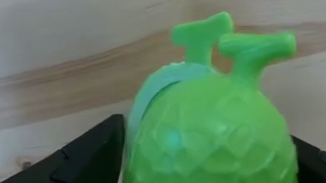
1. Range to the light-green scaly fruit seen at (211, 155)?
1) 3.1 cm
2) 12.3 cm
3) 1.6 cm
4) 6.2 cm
4
